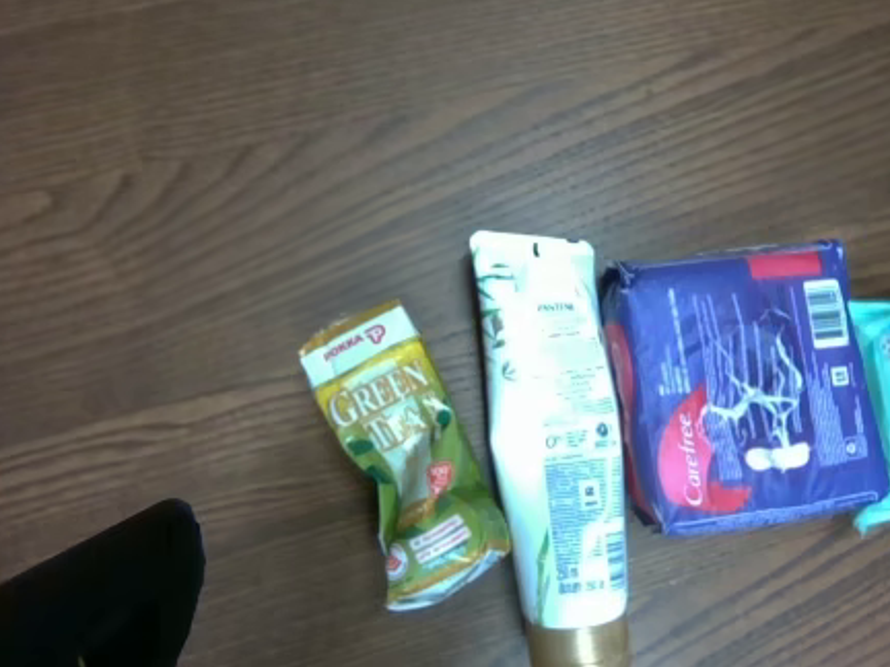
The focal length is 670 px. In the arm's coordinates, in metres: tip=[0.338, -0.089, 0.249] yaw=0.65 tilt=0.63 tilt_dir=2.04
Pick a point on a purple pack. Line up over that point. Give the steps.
Purple pack: pixel (755, 453)
Where the gripper would land: (475, 451)
Error right in the picture ≈ 0.126 m
Error up in the picture ≈ 0.001 m
Picture right, in the arm's axes = (cos(yaw), sin(yaw)) = (cos(0.65), sin(0.65)) = (0.796, 0.605)
Picture up, in the arm's axes = (-sin(yaw), cos(yaw)) = (-0.605, 0.796)
Move = error right · picture right + error up · picture up = 0.126 · (0.796, 0.605) + 0.001 · (-0.605, 0.796) = (0.100, 0.077) m
Goal = tip + move = (0.338, -0.089) + (0.100, 0.077) = (0.438, -0.012) m
Length of the move = √(0.100² + 0.077²) = 0.126 m
Lined up before the move (within 0.02 m)? 0.126 ≥ 0.02, so no
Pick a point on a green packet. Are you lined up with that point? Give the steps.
Green packet: pixel (380, 392)
Where the gripper would land: (475, 451)
Error right in the picture ≈ -0.044 m
Error up in the picture ≈ 0.027 m
Picture right, in the arm's axes = (cos(yaw), sin(yaw)) = (cos(0.65), sin(0.65)) = (0.796, 0.605)
Picture up, in the arm's axes = (-sin(yaw), cos(yaw)) = (-0.605, 0.796)
Move = error right · picture right + error up · picture up = -0.044 · (0.796, 0.605) + 0.027 · (-0.605, 0.796) = (-0.051, -0.005) m
Goal = tip + move = (0.338, -0.089) + (-0.051, -0.005) = (0.287, -0.094) m
Length of the move = √((-0.051)² + (-0.005)²) = 0.051 m
Lined up (within 0.02 m)? 0.051 ≥ 0.02, so no
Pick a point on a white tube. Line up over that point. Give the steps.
White tube: pixel (553, 414)
Where the gripper would land: (475, 451)
Error right in the picture ≈ 0.036 m
Error up in the picture ≈ 0.018 m
Picture right, in the arm's axes = (cos(yaw), sin(yaw)) = (cos(0.65), sin(0.65)) = (0.796, 0.605)
Picture up, in the arm's axes = (-sin(yaw), cos(yaw)) = (-0.605, 0.796)
Move = error right · picture right + error up · picture up = 0.036 · (0.796, 0.605) + 0.018 · (-0.605, 0.796) = (0.018, 0.036) m
Goal = tip + move = (0.338, -0.089) + (0.018, 0.036) = (0.356, -0.053) m
Length of the move = √(0.018² + 0.036²) = 0.040 m
Lined up before the move (within 0.02 m)? 0.040 ≥ 0.02, so no
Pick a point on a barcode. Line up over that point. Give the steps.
Barcode: pixel (829, 320)
Where the gripper would land: (475, 451)
Error right in the picture ≈ 0.166 m
Error up in the picture ≈ 0.063 m
Picture right, in the arm's axes = (cos(yaw), sin(yaw)) = (cos(0.65), sin(0.65)) = (0.796, 0.605)
Picture up, in the arm's axes = (-sin(yaw), cos(yaw)) = (-0.605, 0.796)
Move = error right · picture right + error up · picture up = 0.166 · (0.796, 0.605) + 0.063 · (-0.605, 0.796) = (0.094, 0.151) m
Goal = tip + move = (0.338, -0.089) + (0.094, 0.151) = (0.432, 0.062) m
Length of the move = √(0.094² + 0.151²) = 0.178 m
Lined up before the move (within 0.02 m)? 0.178 ≥ 0.02, so no
